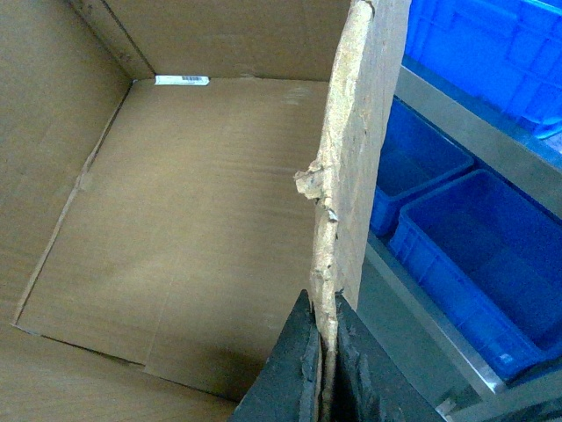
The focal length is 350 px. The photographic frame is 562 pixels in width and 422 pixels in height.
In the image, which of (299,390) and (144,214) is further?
(144,214)

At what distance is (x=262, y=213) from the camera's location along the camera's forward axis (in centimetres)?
30.9

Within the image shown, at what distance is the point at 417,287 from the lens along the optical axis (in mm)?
879

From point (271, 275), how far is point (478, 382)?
703 millimetres

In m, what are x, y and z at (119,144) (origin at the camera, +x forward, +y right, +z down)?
(0.374, -0.180, -0.079)

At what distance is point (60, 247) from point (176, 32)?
233mm

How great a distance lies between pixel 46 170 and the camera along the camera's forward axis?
0.326 m

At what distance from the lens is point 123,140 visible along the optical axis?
0.376 m

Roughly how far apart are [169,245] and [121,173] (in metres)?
0.105

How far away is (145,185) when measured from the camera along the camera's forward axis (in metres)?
0.346

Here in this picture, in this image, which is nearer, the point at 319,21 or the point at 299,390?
the point at 299,390

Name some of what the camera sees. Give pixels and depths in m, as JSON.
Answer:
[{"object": "white label", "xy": [183, 79], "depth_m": 0.393}]

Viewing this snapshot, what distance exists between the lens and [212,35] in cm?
32.8

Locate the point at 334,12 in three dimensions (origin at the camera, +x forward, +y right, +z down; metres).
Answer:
(0.274, 0.036, -0.161)

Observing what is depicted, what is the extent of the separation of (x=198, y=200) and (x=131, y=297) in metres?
0.102

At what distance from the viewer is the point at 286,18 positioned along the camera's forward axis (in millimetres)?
291

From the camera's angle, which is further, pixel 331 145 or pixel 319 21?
pixel 319 21

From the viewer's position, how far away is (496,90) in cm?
54.0
